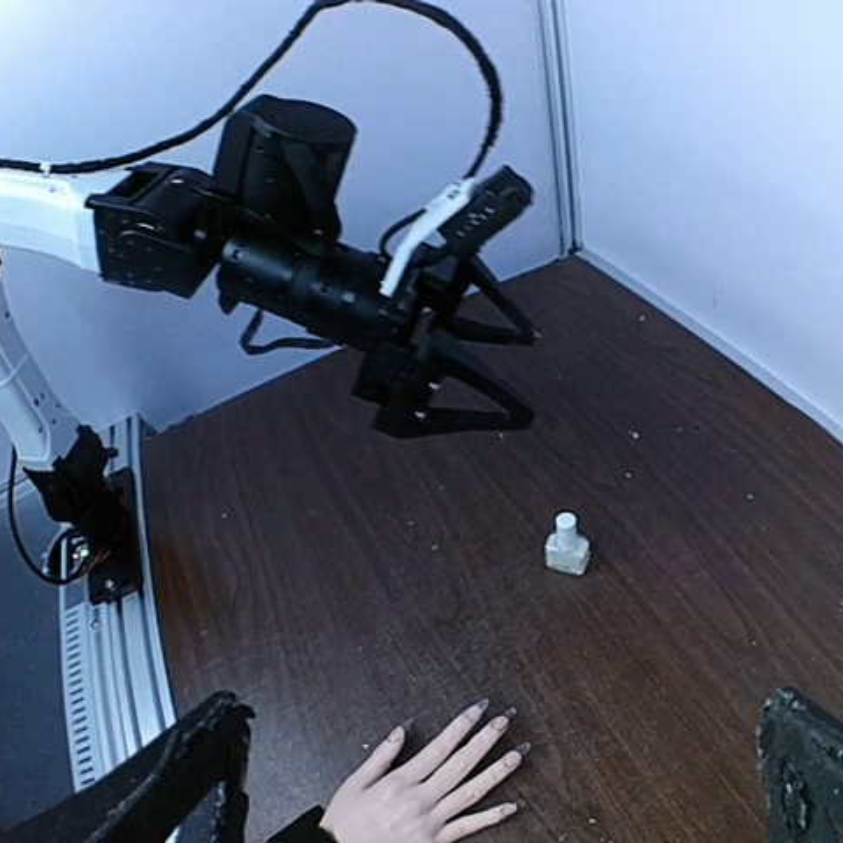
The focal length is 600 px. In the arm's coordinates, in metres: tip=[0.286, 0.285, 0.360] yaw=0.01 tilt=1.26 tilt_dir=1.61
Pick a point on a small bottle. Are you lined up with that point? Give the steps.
Small bottle: at (568, 548)
Spot straight below the gripper: below the image
Gap right in the image ≈ 0.022 m
Gap up in the image ≈ 0.258 m
Image right, in the arm's axes = (cos(yaw), sin(yaw)) = (cos(0.01), sin(0.01)) = (1.000, 0.010)
Image up, in the arm's axes = (-sin(yaw), cos(yaw)) = (-0.010, 1.000)
Move = gap right × image right + gap up × image up = 0.022 × (1.000, 0.010) + 0.258 × (-0.010, 1.000) = (0.019, 0.258) m
Goal = tip + move = (0.286, 0.285) + (0.019, 0.258) = (0.305, 0.543) m
Length of the move = √(0.019² + 0.258²) = 0.259 m
Lined up (within 0.02 m)? 0.259 ≥ 0.02, so no
